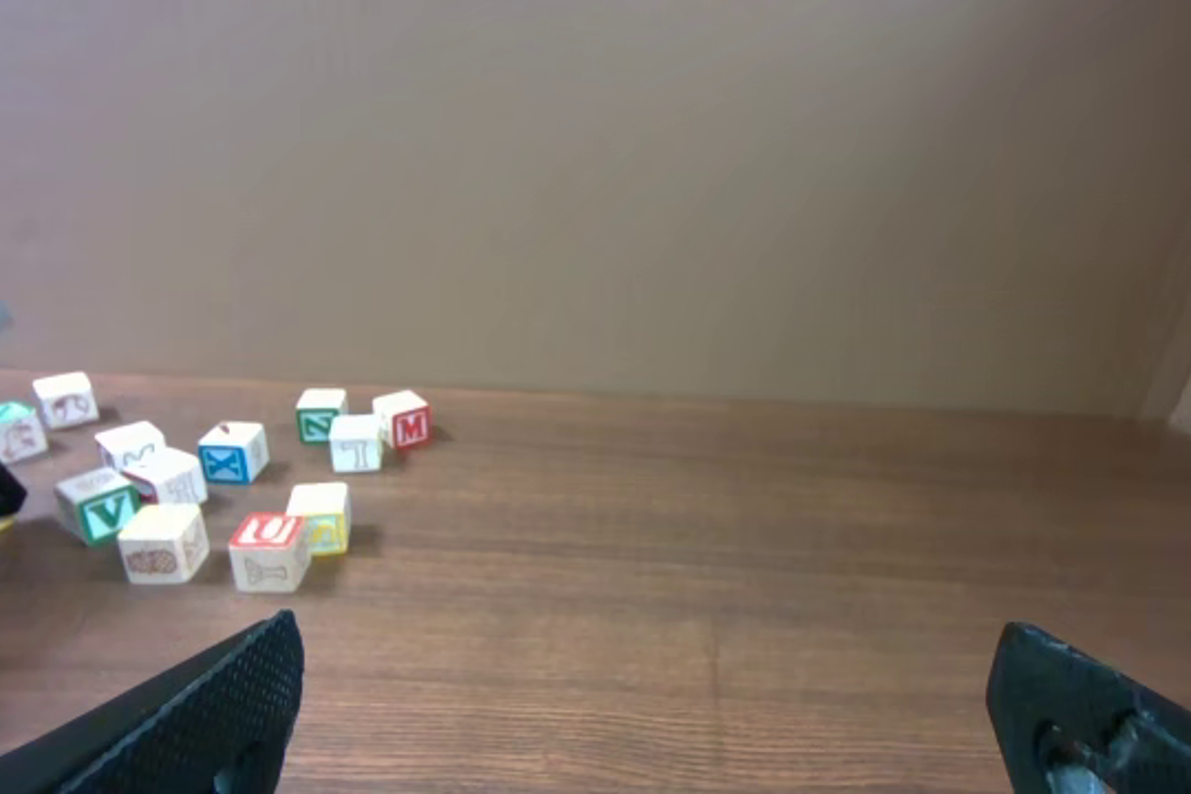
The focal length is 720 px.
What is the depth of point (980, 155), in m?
0.580
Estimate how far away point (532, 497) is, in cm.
48.4
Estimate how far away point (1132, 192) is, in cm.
60.0
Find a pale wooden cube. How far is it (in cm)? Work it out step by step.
Location: (164, 548)
Edge pixels: (160, 505), (166, 584)
Apparent span = √((166 - 160)² + (584 - 505)²) = 79 px
True span ≈ 4.3 cm
Distance = focal length × true span / apparent span = 720 × 4.3 / 79 = 39.2 cm
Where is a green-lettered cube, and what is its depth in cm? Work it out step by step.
Location: (95, 495)
Edge pixels: (90, 472), (111, 536)
Apparent span = √((111 - 90)² + (536 - 472)²) = 67 px
True span ≈ 4.0 cm
Distance = focal length × true span / apparent span = 720 × 4.0 / 67 = 43.0 cm
